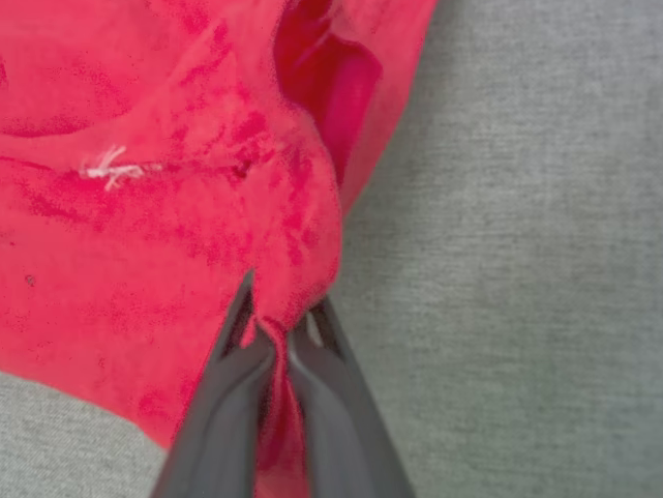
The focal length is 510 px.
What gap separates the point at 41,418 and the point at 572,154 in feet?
0.579

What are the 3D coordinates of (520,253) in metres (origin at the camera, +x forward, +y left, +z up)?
(0.134, -0.048, -0.001)

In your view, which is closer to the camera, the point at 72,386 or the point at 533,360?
the point at 533,360

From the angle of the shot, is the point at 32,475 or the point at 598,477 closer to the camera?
the point at 598,477

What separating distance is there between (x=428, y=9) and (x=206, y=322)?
106 millimetres

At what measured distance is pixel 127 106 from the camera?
0.153m

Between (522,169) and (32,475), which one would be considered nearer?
(522,169)

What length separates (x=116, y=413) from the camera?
0.491 ft

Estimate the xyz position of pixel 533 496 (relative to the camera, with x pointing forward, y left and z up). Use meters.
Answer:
(0.130, -0.050, -0.062)

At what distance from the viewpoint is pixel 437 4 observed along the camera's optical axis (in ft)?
0.473

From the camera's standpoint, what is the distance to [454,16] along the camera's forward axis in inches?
5.64

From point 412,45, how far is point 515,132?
0.119 feet

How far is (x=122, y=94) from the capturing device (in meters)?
0.153

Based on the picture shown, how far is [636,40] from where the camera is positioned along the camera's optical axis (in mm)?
135

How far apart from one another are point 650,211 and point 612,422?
5.2cm

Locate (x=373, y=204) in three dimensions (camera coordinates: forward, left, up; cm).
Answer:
(14.0, -1.1, 1.2)

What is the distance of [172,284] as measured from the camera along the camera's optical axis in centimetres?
14.1

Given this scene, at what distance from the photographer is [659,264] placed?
12.9cm

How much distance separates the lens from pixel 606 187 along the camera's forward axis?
0.132 meters

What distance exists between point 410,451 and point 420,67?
104mm

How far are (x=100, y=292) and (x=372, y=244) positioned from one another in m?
0.083
